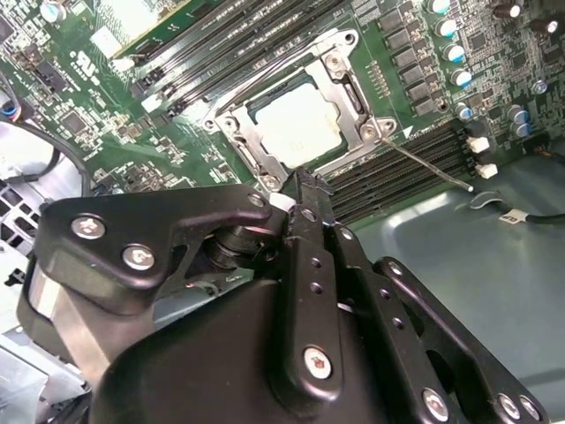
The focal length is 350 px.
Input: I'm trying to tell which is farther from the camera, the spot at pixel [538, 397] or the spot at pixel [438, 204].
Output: the spot at pixel [438, 204]
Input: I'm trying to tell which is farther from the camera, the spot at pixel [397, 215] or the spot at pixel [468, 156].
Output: the spot at pixel [397, 215]
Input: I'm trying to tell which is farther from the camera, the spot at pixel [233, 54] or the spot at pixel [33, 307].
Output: the spot at pixel [233, 54]
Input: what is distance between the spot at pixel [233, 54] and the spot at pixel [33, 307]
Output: 16.0 centimetres
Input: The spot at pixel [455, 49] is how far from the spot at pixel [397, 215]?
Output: 11.0 centimetres
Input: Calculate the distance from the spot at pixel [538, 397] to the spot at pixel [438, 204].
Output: 13.0 centimetres
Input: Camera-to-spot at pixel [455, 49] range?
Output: 17.9 centimetres
